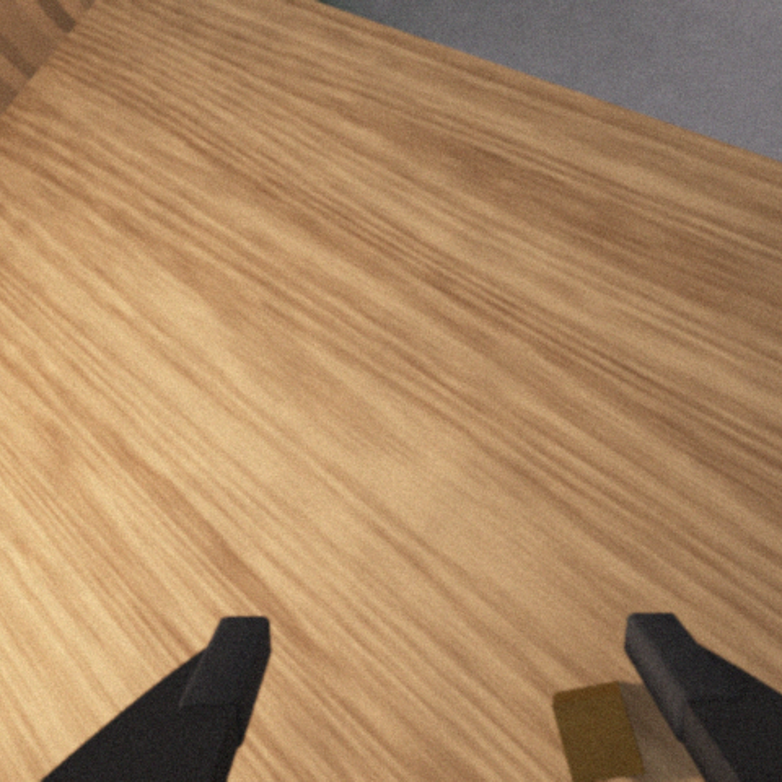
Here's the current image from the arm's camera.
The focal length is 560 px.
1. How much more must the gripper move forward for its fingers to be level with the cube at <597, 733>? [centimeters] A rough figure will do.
Something like 19cm.
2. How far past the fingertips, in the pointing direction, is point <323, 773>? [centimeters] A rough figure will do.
Around 25cm forward.
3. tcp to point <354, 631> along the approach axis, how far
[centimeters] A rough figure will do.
30cm ahead.
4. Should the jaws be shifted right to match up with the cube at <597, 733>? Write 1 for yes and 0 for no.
1
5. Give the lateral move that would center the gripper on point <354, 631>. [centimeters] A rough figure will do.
Probably 4cm left.
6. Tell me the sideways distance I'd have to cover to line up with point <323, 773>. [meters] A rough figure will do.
That's 0.06m left.
